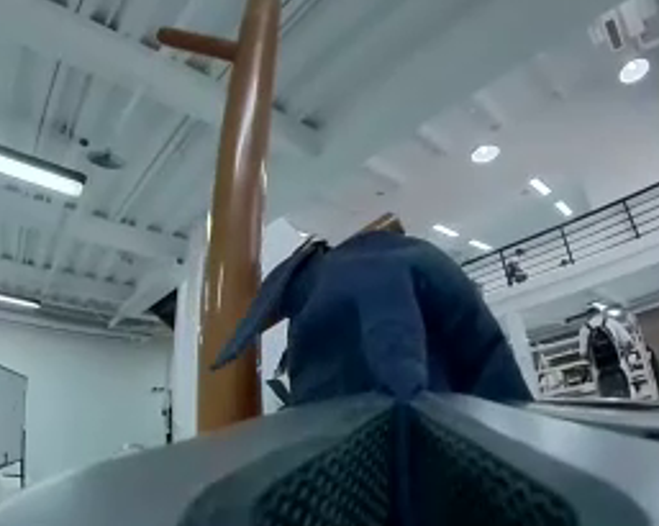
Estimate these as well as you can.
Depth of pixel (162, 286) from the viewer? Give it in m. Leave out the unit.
4.22
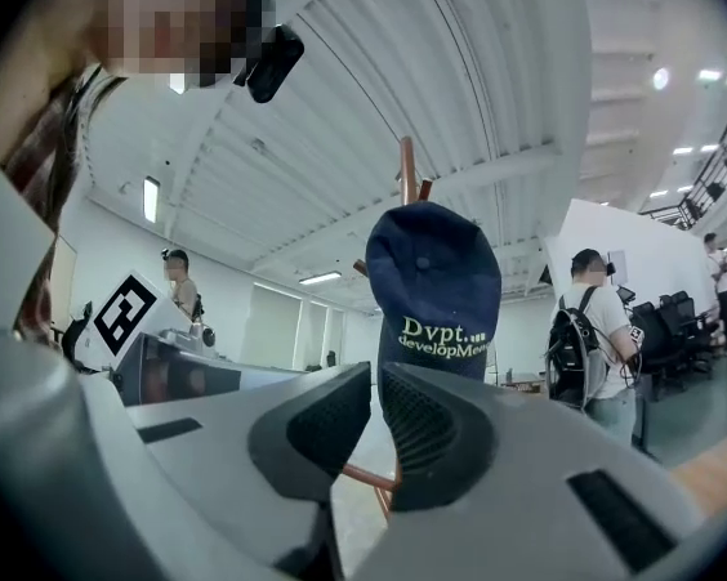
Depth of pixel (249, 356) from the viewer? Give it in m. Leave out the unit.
4.30
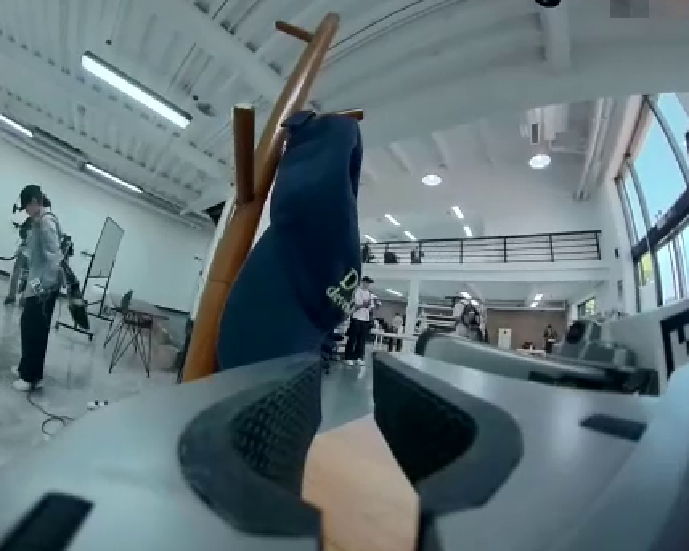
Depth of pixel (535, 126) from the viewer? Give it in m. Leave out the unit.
3.30
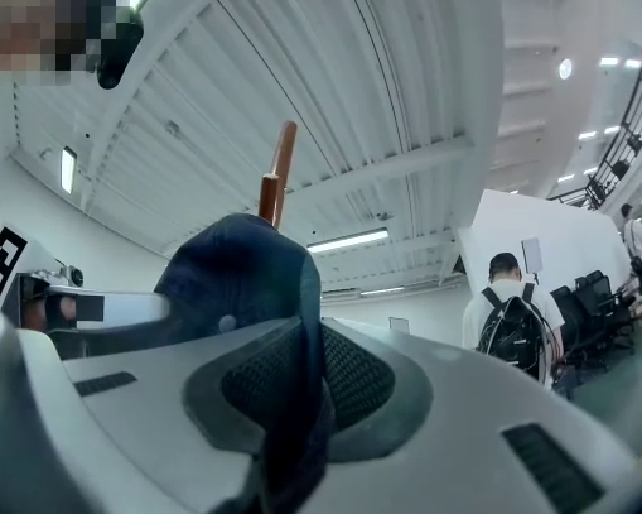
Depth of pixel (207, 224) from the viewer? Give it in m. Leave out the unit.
2.82
